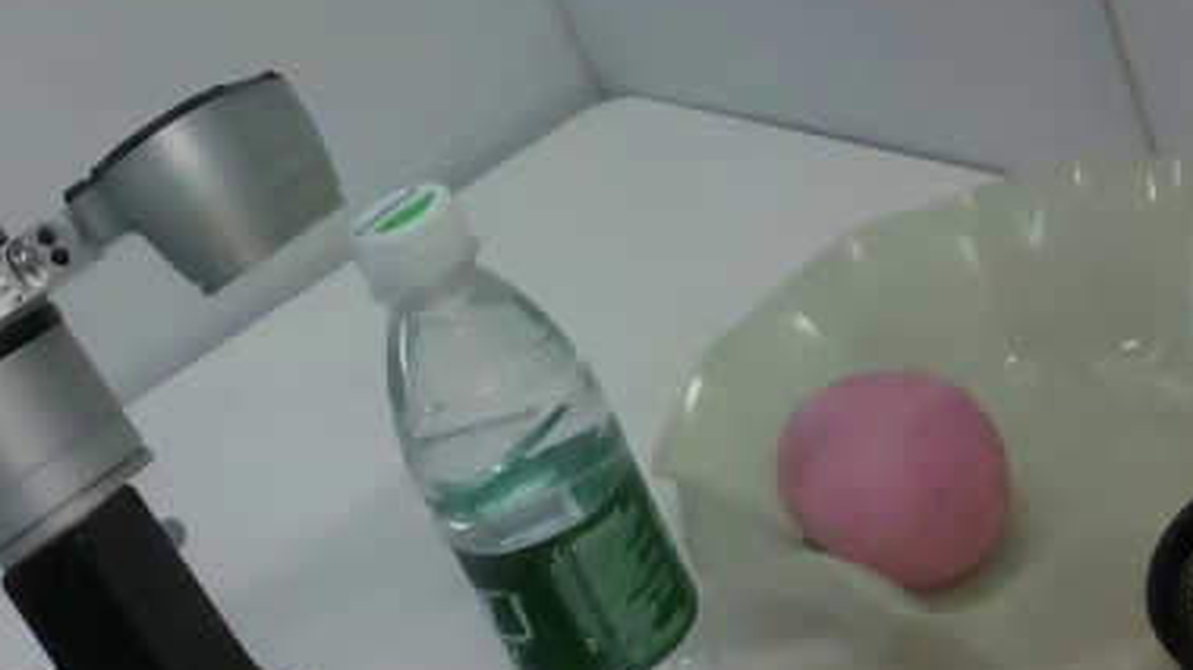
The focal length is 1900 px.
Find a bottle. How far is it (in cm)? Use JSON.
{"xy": [524, 463], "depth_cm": 52.4}
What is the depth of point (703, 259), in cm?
81.3
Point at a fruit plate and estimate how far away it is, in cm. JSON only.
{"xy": [1131, 312], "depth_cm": 60.6}
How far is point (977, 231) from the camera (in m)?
0.64
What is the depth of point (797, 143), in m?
0.87
